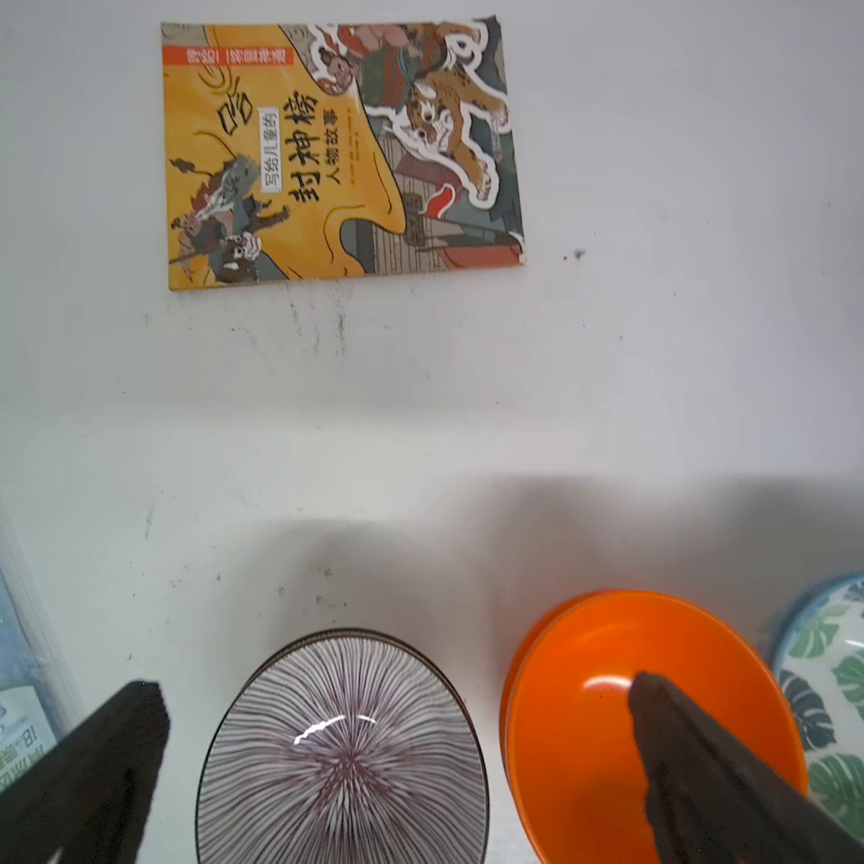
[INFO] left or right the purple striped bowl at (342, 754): left
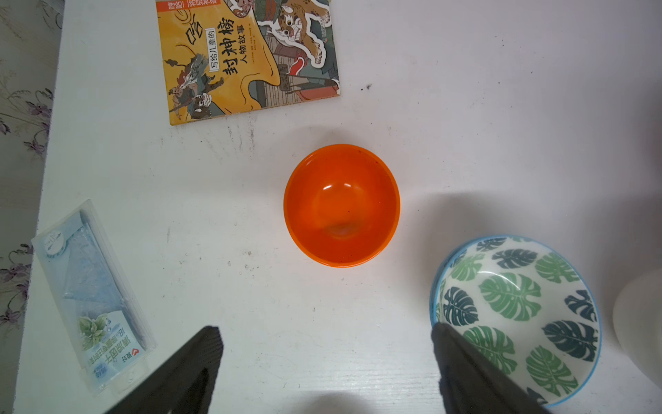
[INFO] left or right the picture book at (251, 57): left
